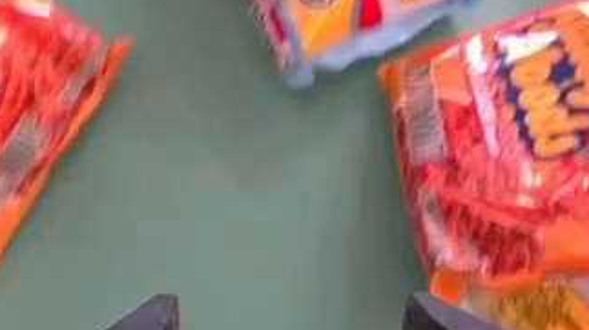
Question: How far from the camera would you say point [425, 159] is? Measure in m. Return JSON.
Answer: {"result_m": 0.250}

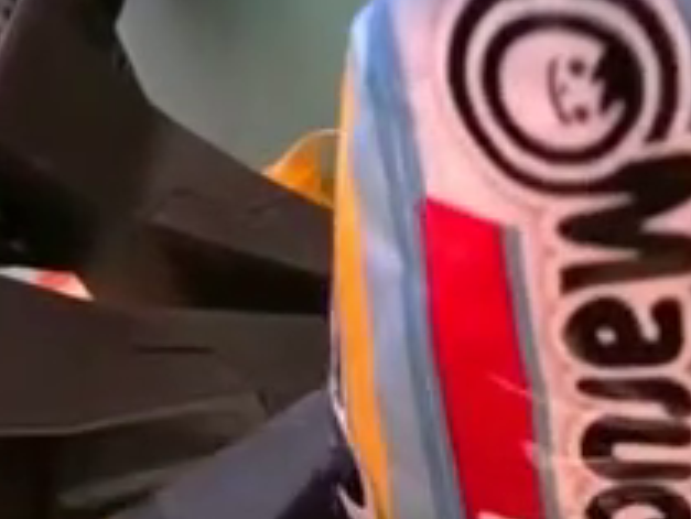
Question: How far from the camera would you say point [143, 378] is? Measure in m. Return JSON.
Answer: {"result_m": 0.146}

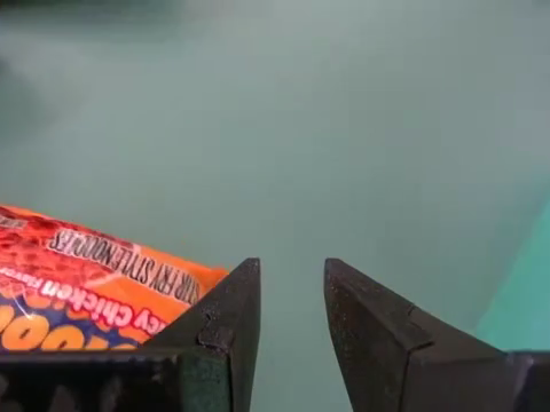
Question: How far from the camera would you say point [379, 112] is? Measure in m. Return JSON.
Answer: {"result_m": 0.257}

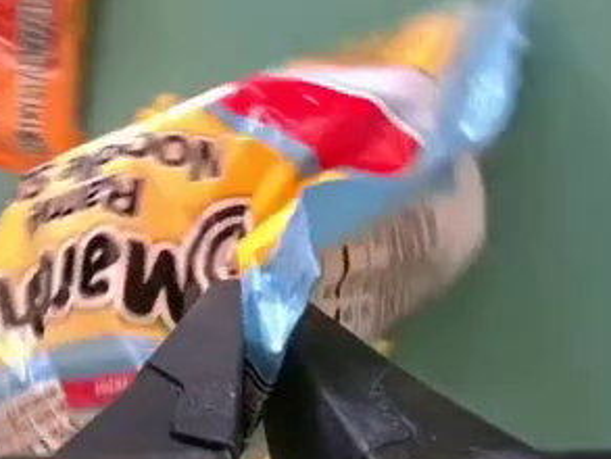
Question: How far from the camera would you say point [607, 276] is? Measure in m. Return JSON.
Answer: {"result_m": 0.150}

